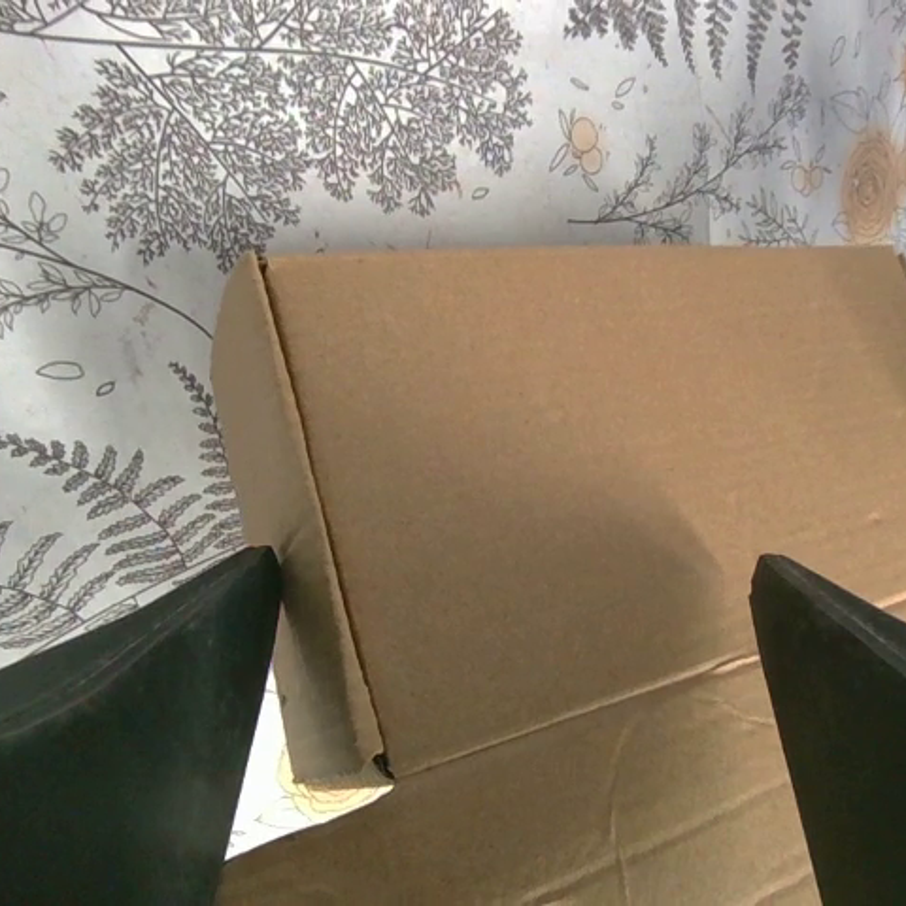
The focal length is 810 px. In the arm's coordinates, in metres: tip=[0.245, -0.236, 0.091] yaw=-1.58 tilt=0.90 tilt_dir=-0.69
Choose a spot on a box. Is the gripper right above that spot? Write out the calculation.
Box: pixel (538, 425)
Spot straight below the gripper: (522, 563)
Error right in the image ≈ 0.007 m
Error up in the image ≈ 0.024 m
Image right, in the arm's axes = (cos(yaw), sin(yaw)) = (cos(-1.58), sin(-1.58)) = (-0.009, -1.000)
Image up, in the arm's axes = (-sin(yaw), cos(yaw)) = (1.000, -0.009)
Move = error right * image right + error up * image up = 0.007 * (-0.009, -1.000) + 0.024 * (1.000, -0.009) = (0.024, -0.007) m
Target = tip + move = (0.245, -0.236) + (0.024, -0.007) = (0.269, -0.243) m
Distance to move = sqrt(0.024^2 + (-0.007)^2) = 0.025 m
Lined up (within 0.02 m)? 0.025 >= 0.02, so no
